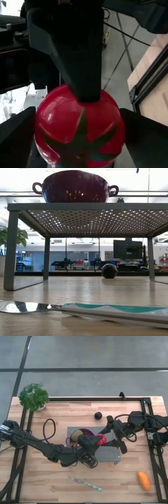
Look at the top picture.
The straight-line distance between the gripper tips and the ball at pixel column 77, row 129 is 2.9cm.
